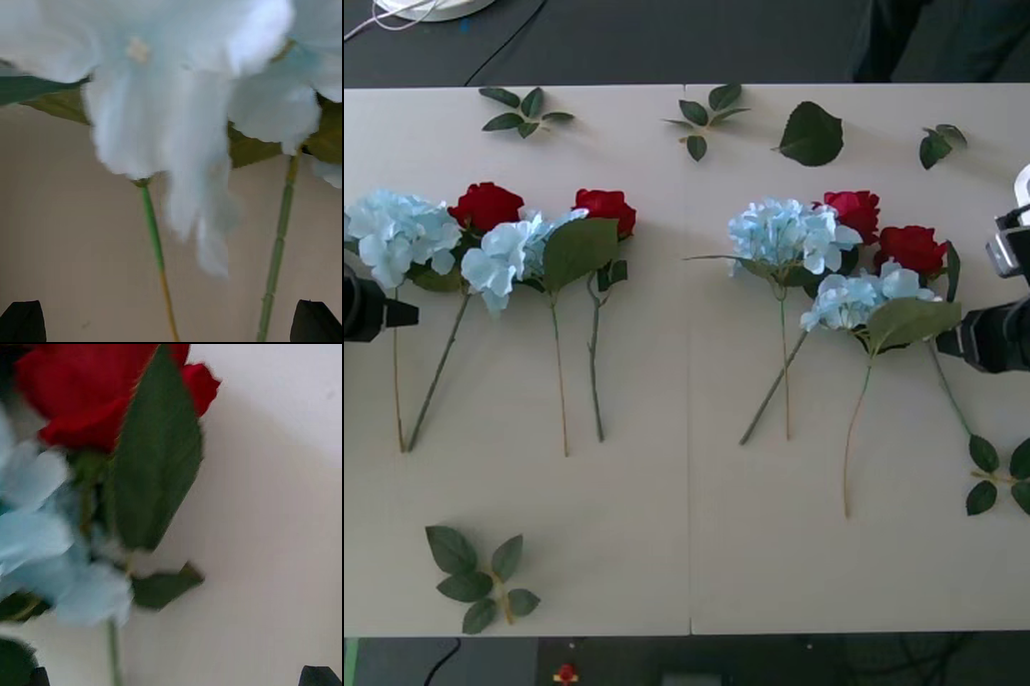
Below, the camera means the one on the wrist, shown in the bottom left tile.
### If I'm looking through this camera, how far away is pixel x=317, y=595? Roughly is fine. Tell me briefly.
Looks like 7 inches.

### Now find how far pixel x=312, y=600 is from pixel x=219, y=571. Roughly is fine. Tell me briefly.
About 2 inches, straight-line.

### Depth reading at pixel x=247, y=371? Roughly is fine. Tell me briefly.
7 inches, roughly.

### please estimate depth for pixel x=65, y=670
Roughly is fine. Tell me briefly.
Somewhere near 6 inches.

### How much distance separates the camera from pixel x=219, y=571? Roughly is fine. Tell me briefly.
Approximately 7 inches.

